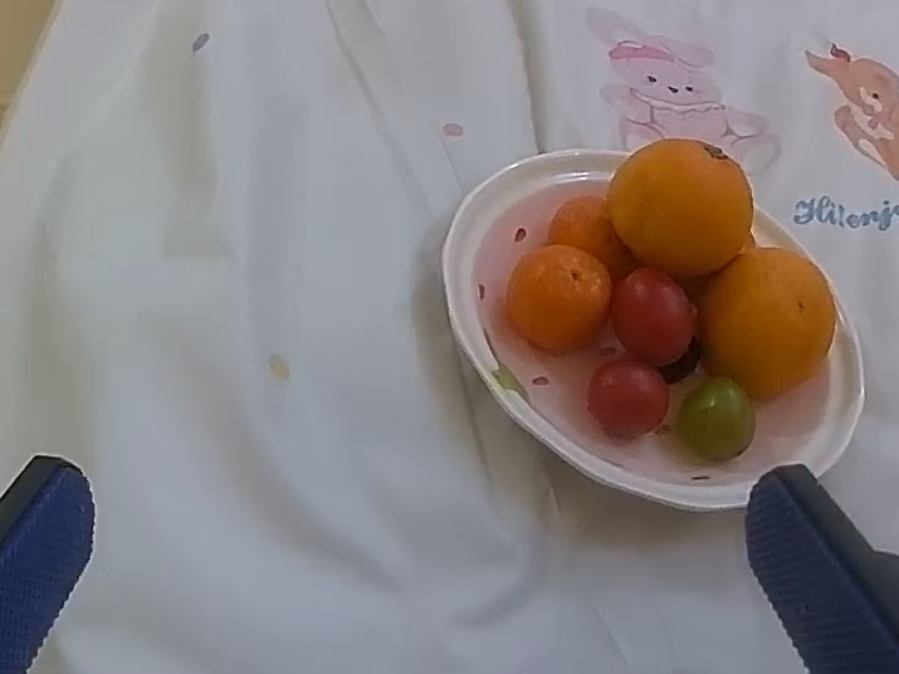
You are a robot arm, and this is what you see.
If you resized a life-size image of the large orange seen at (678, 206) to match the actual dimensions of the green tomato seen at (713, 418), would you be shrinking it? yes
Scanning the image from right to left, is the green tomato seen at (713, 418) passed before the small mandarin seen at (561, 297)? yes
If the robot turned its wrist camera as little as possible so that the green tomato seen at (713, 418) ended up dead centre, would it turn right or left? right
